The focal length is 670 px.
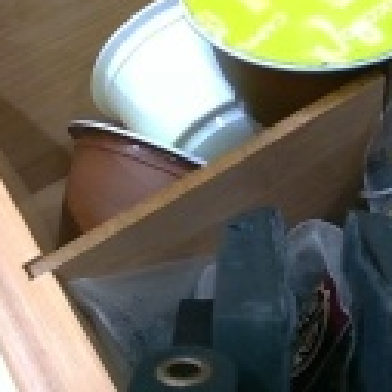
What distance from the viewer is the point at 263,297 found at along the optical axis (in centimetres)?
7.6

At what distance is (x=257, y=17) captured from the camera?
121mm

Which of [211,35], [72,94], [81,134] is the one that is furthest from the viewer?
[72,94]

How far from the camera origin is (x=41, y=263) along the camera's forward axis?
0.108 meters

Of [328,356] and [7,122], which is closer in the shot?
[328,356]

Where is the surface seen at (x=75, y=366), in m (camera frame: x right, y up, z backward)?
(-0.017, -0.025, -0.098)

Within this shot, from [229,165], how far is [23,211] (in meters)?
0.037

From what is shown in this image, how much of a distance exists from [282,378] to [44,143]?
12.5cm

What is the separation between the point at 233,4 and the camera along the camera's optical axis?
124 mm

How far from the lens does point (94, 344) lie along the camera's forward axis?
10.1 cm

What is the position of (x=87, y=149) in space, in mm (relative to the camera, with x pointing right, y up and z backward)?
(-23, 10, -148)

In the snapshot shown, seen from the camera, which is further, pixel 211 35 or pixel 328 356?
pixel 211 35

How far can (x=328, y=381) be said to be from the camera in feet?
0.290

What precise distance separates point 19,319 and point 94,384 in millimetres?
17

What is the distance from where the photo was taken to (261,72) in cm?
12.2

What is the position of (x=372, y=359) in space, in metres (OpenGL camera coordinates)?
(0.021, -0.020, -0.078)

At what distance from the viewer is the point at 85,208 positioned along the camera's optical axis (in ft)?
0.476

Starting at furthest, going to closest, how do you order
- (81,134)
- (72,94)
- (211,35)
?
(72,94), (81,134), (211,35)

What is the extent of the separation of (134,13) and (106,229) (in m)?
0.076

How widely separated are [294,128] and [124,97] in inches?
2.40

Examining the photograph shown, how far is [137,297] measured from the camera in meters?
0.112

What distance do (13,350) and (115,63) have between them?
0.083 m
